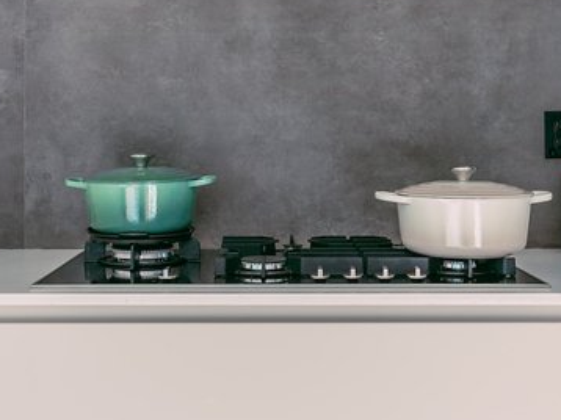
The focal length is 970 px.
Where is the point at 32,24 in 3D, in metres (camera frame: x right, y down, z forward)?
(-0.59, -0.44, 2.30)

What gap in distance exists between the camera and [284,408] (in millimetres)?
1721

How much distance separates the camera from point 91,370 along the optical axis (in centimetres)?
172

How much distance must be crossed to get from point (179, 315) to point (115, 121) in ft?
2.50

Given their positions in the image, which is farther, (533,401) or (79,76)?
(79,76)

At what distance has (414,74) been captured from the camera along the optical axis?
231 centimetres

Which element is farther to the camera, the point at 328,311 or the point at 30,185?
the point at 30,185

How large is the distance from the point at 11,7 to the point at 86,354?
0.98 m

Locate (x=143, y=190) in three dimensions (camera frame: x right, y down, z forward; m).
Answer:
(-0.28, -0.04, 1.98)

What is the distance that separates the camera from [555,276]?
1.90m

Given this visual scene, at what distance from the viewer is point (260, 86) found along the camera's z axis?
7.61ft

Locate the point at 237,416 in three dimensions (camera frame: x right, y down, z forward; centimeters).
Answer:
(-7, 35, 172)

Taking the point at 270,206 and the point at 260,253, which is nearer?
the point at 260,253

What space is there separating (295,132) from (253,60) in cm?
20

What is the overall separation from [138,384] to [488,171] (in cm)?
104

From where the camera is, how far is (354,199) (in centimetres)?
234

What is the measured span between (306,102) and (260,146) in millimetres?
152

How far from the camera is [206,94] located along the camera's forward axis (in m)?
2.32

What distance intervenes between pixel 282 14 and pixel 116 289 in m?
0.88

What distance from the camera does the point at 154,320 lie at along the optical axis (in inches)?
67.6

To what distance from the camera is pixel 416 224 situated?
74.7 inches
